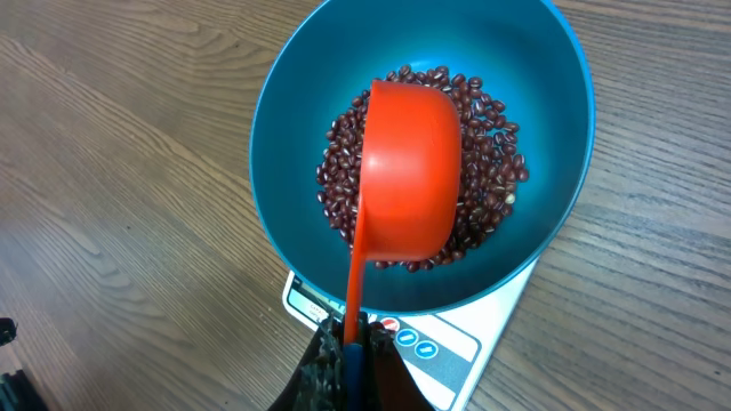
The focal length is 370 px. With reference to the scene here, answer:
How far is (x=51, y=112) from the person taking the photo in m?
0.520

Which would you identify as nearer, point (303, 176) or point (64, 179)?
point (303, 176)

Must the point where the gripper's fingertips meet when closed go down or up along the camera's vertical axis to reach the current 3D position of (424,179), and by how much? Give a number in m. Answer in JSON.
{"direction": "up", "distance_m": 0.042}

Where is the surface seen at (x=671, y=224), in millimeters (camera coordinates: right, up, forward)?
(172, -12, 204)

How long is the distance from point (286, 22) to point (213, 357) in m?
0.319

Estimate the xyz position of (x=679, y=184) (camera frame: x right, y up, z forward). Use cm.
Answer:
(17.7, 1.1, 20.5)

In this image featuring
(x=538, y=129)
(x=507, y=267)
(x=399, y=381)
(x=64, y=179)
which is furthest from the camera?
(x=64, y=179)

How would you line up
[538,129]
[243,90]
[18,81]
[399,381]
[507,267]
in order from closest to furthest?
[399,381]
[507,267]
[538,129]
[243,90]
[18,81]

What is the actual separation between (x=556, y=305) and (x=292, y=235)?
164 mm

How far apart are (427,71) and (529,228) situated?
114mm

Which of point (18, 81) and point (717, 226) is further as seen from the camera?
point (18, 81)

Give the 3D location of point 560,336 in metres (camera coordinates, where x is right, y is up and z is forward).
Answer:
(0.119, -0.080, 0.222)

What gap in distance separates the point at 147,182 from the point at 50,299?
0.228 meters

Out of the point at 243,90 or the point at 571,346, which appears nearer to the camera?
the point at 571,346

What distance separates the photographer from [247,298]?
0.330 metres

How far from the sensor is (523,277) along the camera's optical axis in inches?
8.44

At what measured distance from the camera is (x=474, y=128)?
0.210 m

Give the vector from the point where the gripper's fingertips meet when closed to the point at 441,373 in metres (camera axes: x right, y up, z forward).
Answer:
(0.050, -0.073, 0.138)

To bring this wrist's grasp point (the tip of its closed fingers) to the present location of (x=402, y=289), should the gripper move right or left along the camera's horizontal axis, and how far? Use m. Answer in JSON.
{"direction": "right", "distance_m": 0.021}

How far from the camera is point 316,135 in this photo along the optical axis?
0.243 m

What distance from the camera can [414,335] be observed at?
0.792 feet

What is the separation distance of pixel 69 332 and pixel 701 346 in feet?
1.960

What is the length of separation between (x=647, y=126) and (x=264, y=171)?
224 mm

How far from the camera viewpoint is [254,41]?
360 millimetres

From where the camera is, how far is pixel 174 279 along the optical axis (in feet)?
1.224

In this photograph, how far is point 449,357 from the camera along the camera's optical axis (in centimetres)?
23.0

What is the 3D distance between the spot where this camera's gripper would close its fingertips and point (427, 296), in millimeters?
89
